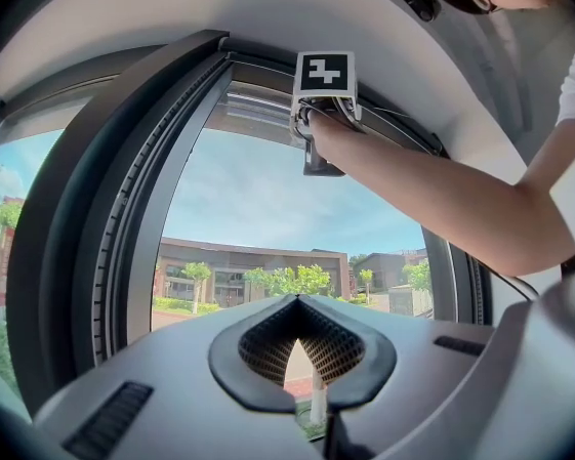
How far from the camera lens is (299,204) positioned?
0.398 metres

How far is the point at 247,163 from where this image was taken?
368mm

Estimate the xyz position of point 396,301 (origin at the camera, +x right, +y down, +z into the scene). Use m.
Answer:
(0.353, 0.242, 0.421)

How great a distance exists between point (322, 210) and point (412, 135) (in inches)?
15.69

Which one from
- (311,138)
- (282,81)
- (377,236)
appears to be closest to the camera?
(311,138)

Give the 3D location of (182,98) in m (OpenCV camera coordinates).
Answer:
(-0.153, -0.185, 0.155)

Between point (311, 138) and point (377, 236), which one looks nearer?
point (311, 138)

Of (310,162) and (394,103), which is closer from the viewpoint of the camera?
(310,162)

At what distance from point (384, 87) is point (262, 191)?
0.535 metres

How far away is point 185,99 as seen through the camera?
159 mm

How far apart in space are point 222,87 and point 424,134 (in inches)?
25.87

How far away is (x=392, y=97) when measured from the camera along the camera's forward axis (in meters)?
0.365

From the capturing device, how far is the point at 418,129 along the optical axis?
0.365 m

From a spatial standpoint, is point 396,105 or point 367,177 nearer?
point 367,177

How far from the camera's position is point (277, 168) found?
390 mm

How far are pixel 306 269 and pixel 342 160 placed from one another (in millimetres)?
278

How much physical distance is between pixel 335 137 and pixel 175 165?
216mm

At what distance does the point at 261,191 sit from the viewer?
1.229 feet

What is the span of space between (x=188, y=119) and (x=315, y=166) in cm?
20.9

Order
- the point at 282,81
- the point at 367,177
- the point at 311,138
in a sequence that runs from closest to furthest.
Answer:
the point at 367,177 < the point at 311,138 < the point at 282,81

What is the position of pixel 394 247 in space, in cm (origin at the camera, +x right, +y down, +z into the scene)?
(36.0, 6.4, 45.9)

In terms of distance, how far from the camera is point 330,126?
0.574ft

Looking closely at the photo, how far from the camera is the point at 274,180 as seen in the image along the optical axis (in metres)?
0.386
